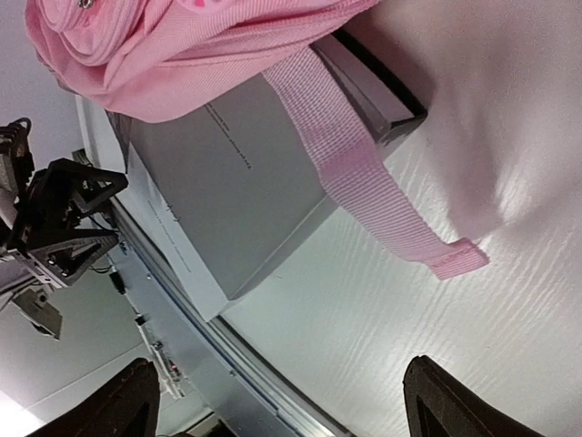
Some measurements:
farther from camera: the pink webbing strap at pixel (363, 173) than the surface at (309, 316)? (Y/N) N
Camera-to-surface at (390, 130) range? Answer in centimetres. About 10.3 cm
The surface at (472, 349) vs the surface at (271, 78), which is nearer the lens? The surface at (271, 78)
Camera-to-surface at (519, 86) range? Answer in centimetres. About 8.5 cm
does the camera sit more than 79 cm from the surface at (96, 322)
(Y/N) Y
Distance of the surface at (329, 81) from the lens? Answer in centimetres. About 10.5 cm
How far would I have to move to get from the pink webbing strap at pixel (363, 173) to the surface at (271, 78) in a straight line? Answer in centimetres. About 5.3 cm
